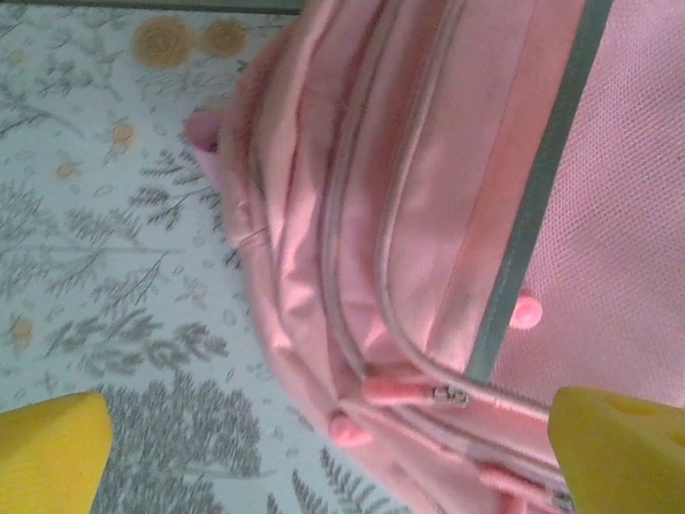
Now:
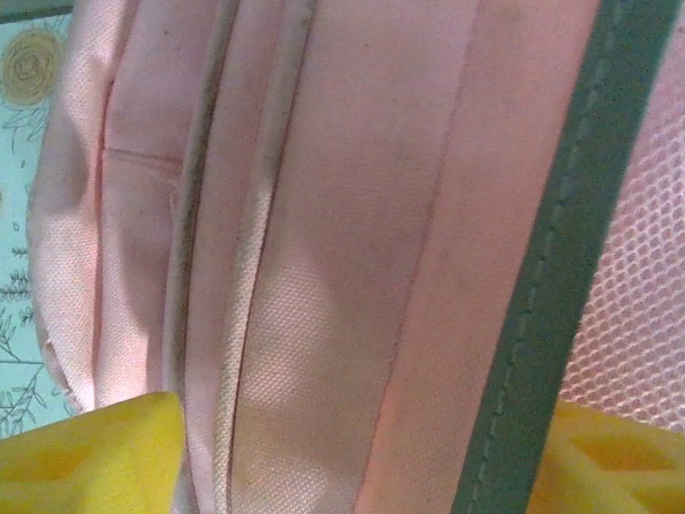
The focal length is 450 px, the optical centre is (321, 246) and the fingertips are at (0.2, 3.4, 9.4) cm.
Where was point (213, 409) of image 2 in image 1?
[382, 205]
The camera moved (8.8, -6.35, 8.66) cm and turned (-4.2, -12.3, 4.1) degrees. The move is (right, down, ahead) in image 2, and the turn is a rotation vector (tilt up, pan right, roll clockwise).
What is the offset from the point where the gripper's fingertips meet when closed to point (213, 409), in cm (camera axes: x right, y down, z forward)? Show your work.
In image 1: (382, 205)
Lens distortion: small
Without the rotation = (382, 205) rotated by (4.2, 12.3, -4.1) degrees = (481, 160)
Disparity in x = 481 - 213 = 268 px
Pixels from centre = 481 - 321 = 160 px
Depth = (focal length × move right - pixels from centre × move ahead) / disparity = (450 × 8.8 - 160 × 8.66) / 268 = (3960 - 1385.6) / 268 = 2574.4 / 268 = 9.6 cm
Right of the camera = (x - centre x) × depth / focal length = (213 - 321) × 9.6 / 450 = -2.3 cm
Down from the camera = (y - centre y) × depth / focal length = (409 - 246) × 9.6 / 450 = 3.5 cm
Offset = (right, down, depth) - fingertips = (-2.3, 3.5, 9.6) - (0.2, 3.4, 9.4) = (-2.5, 0.1, 0.2) cm
Between the fingers? maybe
